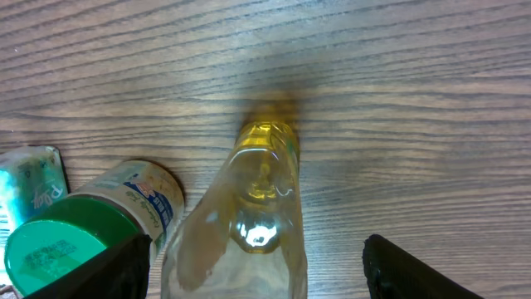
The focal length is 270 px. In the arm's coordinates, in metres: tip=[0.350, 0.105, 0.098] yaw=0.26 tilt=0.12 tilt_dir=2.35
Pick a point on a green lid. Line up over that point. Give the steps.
Green lid: pixel (81, 225)
Where the gripper would land: (272, 151)
Error right in the image ≈ -0.090 m
Error up in the image ≈ -0.014 m
Image right, in the arm's axes = (cos(yaw), sin(yaw)) = (cos(0.26), sin(0.26)) = (0.966, 0.257)
Image up, in the arm's axes = (-sin(yaw), cos(yaw)) = (-0.257, 0.966)
Move = error right × image right + error up × image up = -0.090 × (0.966, 0.257) + (-0.014) × (-0.257, 0.966) = (-0.083, -0.037) m
Goal = tip + move = (0.350, 0.105) + (-0.083, -0.037) = (0.267, 0.068) m
Distance to move = √((-0.083)² + (-0.037)²) = 0.091 m
Lined up before moving (within 0.02 m)? 0.091 ≥ 0.02, so no
